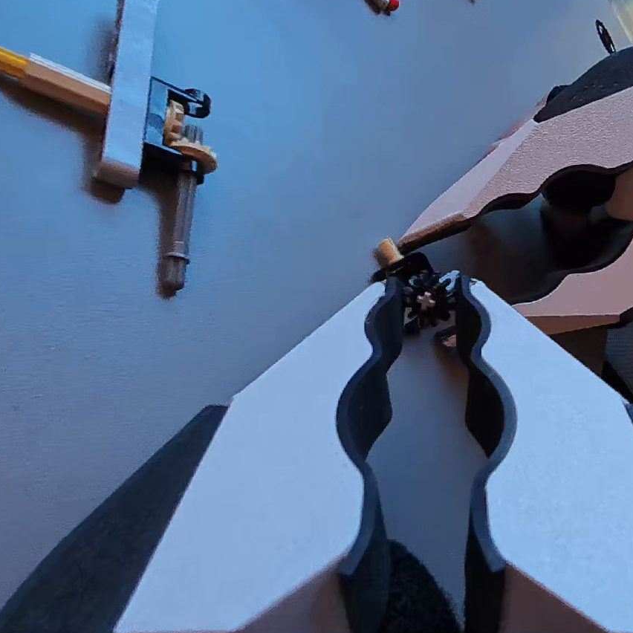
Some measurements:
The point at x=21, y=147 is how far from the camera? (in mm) roughly 145 mm
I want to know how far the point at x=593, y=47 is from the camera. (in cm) roughly 45.6 cm
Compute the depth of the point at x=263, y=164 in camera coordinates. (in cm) roughly 18.7 cm
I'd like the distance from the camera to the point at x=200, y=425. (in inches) roughly 3.8 in
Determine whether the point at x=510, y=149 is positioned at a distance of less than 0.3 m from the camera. yep
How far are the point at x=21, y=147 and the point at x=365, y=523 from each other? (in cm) roughly 11.5 cm
